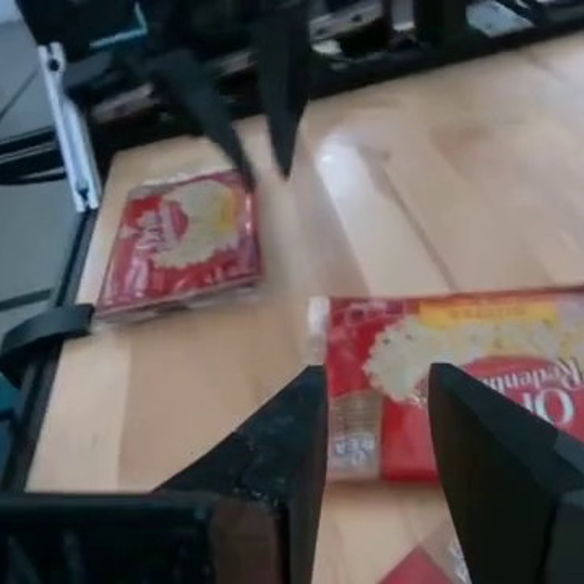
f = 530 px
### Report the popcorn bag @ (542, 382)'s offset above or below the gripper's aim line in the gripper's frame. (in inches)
2.1 inches down

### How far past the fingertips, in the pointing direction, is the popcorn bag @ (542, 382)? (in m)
0.091 metres

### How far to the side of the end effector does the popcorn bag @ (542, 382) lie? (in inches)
3.0 inches right

